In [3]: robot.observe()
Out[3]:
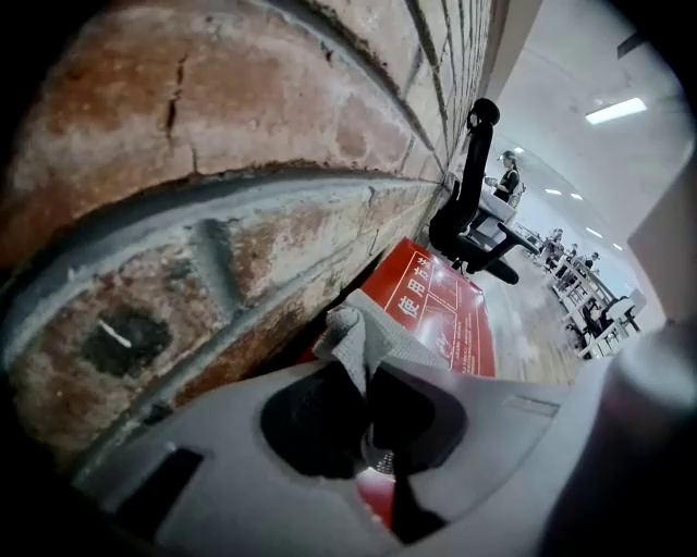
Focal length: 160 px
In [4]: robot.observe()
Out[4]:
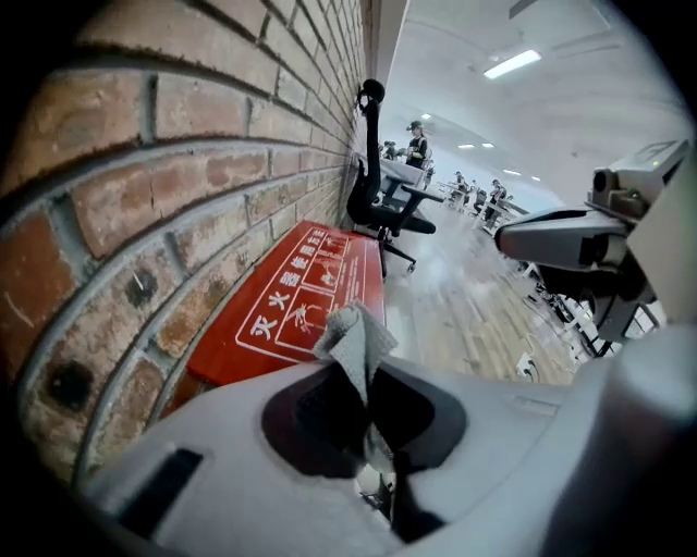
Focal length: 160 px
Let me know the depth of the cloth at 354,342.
~9.4 cm
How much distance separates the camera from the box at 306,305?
~19.0 cm
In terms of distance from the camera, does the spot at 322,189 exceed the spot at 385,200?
No
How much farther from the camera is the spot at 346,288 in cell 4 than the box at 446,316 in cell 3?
5.5 cm
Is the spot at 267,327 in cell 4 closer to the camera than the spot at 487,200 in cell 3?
Yes
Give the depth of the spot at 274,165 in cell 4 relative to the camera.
~22.5 cm
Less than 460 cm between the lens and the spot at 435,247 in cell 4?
Yes
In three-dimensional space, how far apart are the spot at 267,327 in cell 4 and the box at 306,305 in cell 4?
~5.2 cm
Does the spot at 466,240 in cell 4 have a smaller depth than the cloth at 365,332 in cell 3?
No
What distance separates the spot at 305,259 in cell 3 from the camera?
~9.4 cm
